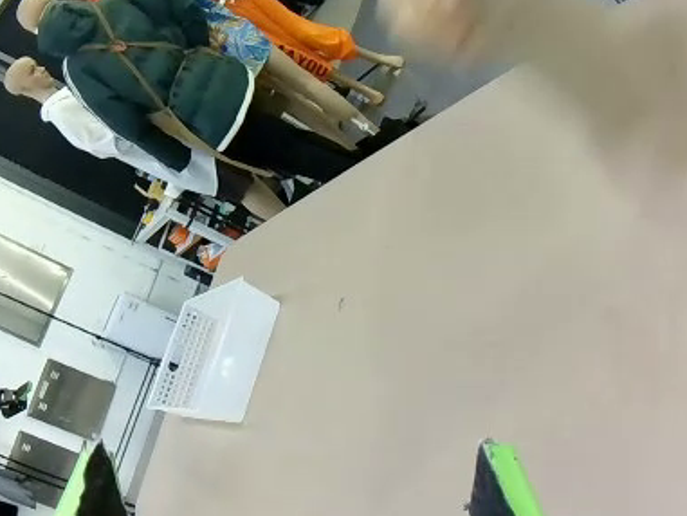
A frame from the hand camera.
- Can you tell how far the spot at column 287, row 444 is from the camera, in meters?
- 0.78 m
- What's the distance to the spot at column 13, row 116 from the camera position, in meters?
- 4.09 m
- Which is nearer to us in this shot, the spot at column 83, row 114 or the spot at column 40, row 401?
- the spot at column 83, row 114
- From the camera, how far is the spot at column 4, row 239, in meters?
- 3.90 m
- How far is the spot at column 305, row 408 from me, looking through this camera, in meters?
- 0.78 m
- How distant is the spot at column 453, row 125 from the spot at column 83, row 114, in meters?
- 1.98 m
